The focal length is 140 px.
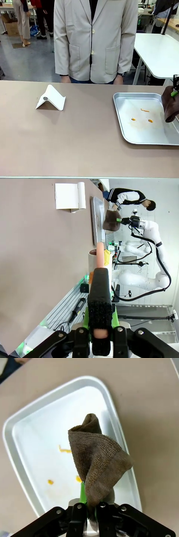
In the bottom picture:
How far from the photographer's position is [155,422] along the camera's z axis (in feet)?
0.779

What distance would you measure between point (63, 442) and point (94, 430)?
0.186 metres

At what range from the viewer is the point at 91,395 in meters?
0.260

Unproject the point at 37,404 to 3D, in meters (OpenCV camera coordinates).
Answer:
(-0.118, -0.098, 0.286)

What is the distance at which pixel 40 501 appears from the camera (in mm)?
369

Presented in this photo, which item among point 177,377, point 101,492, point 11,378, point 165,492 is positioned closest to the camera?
point 101,492

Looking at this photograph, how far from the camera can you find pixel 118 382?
23.9cm

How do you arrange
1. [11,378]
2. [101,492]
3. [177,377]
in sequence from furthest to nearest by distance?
[11,378] → [177,377] → [101,492]

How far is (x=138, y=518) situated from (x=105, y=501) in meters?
0.034

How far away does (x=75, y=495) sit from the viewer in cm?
33.0

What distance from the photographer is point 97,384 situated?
23.7 cm

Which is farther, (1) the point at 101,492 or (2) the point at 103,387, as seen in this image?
(2) the point at 103,387

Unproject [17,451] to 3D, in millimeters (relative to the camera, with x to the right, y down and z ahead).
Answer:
(-202, 10, 345)

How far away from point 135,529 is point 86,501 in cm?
4.8

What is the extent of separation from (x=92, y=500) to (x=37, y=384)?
11.64 inches

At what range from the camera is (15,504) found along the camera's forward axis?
429mm

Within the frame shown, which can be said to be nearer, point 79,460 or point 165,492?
point 79,460

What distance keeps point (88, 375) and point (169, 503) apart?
1.112ft

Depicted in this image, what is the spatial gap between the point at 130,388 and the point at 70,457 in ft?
0.641

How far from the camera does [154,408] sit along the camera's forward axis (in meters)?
0.232

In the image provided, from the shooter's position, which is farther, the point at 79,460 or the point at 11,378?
the point at 11,378

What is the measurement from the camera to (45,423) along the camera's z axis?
0.304m

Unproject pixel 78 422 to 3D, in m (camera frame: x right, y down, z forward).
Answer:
(-0.024, -0.052, 0.282)
